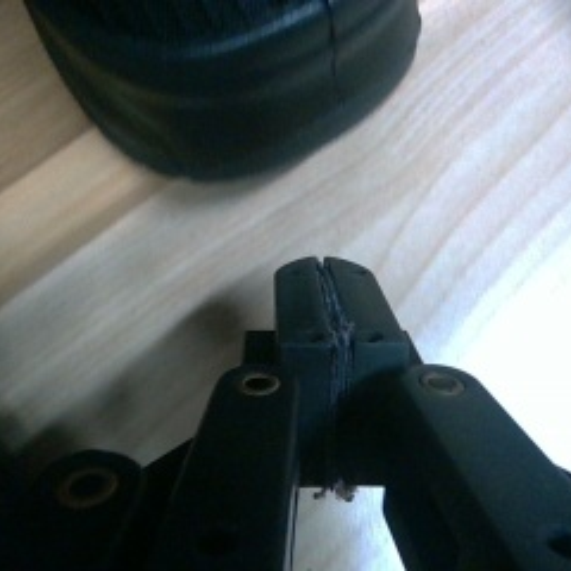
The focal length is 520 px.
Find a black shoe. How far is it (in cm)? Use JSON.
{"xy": [227, 77], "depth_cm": 9.1}
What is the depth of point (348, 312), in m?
0.09
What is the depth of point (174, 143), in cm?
11.0
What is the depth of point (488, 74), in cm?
14.5
